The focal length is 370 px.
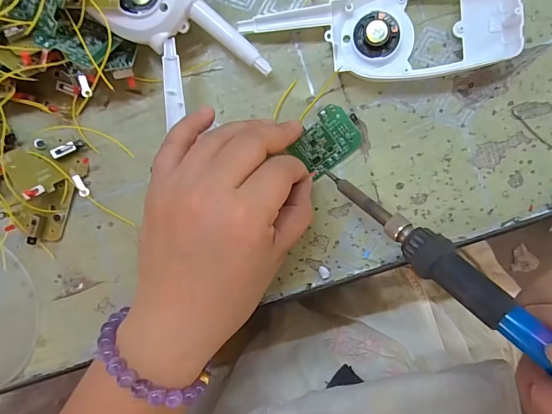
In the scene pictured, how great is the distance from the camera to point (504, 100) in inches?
8.77

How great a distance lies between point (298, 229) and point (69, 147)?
0.532 feet

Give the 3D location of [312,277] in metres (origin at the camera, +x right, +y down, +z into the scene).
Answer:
(0.025, 0.046, 0.247)

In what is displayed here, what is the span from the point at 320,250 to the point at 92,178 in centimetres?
16.1

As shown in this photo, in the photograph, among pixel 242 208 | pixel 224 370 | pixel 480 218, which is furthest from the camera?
pixel 224 370

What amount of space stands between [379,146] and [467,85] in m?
0.067

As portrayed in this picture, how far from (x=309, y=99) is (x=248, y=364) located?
0.218m

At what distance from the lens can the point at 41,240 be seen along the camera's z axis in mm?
267

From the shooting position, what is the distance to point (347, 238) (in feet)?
0.799

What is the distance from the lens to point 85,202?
26.3 centimetres

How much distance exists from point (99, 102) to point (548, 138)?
294mm

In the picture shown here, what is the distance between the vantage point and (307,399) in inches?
9.56

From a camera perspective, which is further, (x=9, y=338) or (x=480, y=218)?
(x=9, y=338)

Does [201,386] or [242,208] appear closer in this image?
[242,208]

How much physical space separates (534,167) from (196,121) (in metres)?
0.210

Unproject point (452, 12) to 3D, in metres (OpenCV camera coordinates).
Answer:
(0.113, -0.124, 0.225)

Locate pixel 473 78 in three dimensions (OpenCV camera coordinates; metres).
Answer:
(0.126, -0.082, 0.226)

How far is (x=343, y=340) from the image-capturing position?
12.36 inches

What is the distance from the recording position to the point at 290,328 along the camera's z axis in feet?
1.088

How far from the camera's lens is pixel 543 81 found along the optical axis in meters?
0.220

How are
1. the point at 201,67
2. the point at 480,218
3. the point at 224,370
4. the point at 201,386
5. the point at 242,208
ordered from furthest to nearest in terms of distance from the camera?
the point at 224,370 → the point at 201,67 → the point at 480,218 → the point at 201,386 → the point at 242,208

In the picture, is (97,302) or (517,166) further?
(97,302)

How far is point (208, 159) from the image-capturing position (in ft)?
0.622
